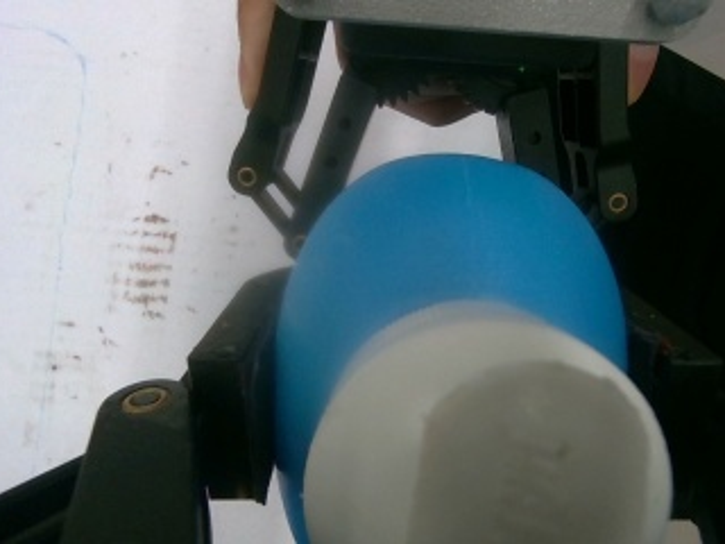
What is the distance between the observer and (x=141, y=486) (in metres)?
0.057

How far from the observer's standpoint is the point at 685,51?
1016mm

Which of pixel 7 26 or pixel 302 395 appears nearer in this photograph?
pixel 302 395

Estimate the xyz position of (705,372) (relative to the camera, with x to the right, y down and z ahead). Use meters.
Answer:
(0.052, 0.015, 0.072)

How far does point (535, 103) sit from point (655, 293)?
14.45 inches

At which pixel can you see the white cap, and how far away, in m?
(490, 443), 0.056 m

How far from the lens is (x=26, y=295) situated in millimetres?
349

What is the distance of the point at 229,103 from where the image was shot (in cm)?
34.8

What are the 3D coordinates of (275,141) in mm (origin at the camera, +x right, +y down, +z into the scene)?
(-22, -33, 127)

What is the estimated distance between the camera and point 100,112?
34.8cm

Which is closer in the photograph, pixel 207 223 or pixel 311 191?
pixel 311 191

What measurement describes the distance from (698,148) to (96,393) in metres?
0.525

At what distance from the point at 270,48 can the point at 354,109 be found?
0.079 ft

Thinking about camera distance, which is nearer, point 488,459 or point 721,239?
point 488,459

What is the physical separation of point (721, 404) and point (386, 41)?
0.095 meters

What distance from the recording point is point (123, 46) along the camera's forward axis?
1.138 feet

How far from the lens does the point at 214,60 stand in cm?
34.7

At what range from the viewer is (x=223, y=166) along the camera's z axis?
348 mm
